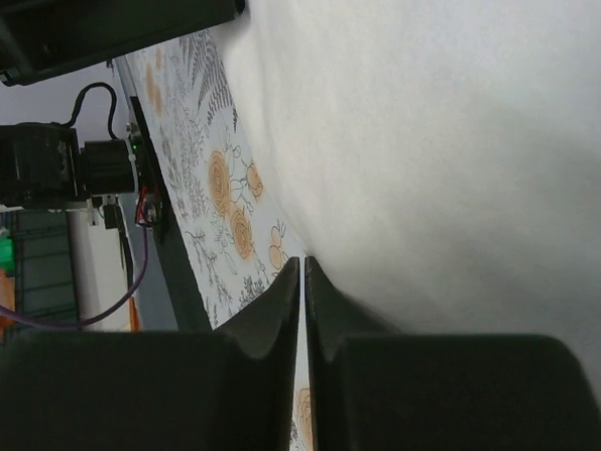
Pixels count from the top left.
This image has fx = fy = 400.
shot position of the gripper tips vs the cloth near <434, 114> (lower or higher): lower
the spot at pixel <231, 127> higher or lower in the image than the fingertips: higher
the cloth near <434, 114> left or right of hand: right
